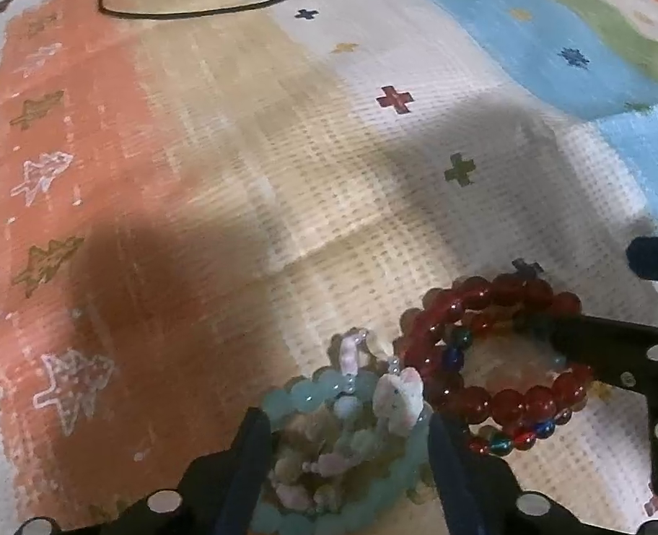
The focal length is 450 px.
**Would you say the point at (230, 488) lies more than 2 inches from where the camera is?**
yes

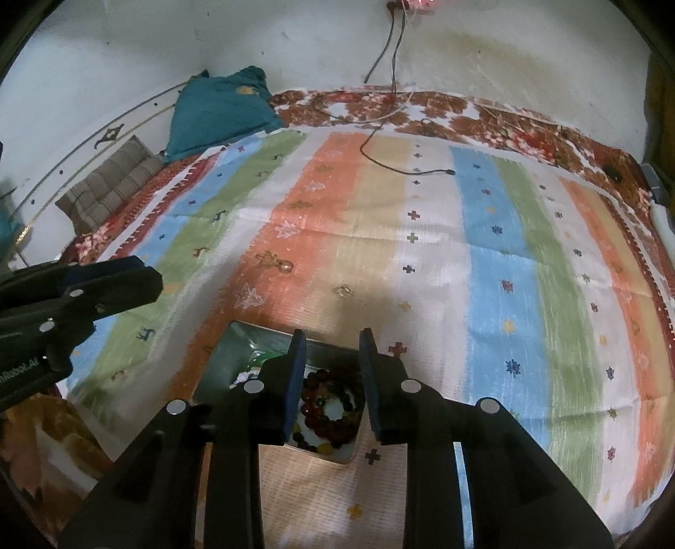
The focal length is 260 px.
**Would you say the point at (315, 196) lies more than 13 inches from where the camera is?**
yes

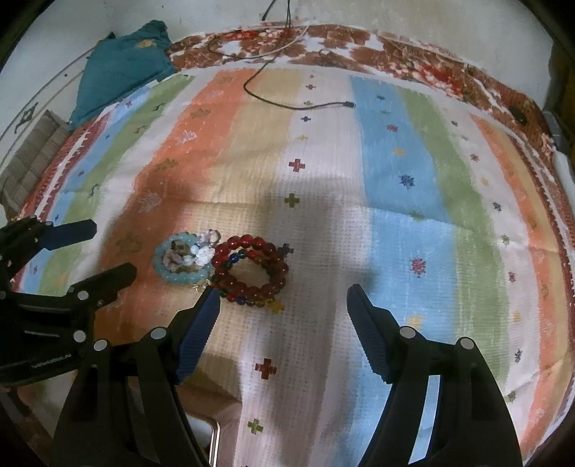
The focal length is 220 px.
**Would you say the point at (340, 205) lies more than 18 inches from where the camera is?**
no

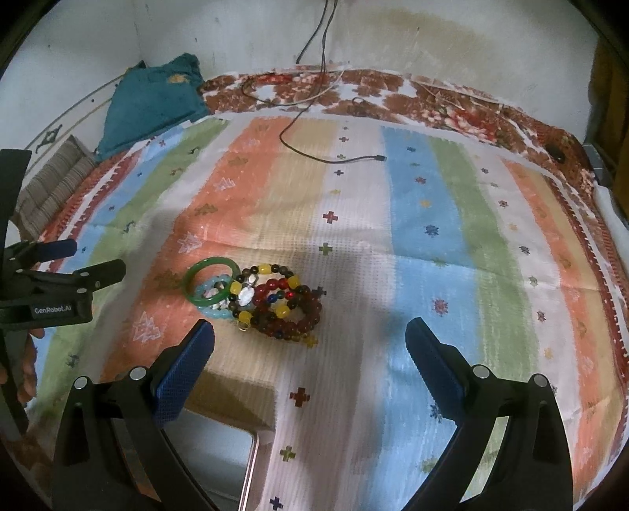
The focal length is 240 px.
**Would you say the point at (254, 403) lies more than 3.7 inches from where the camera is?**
yes

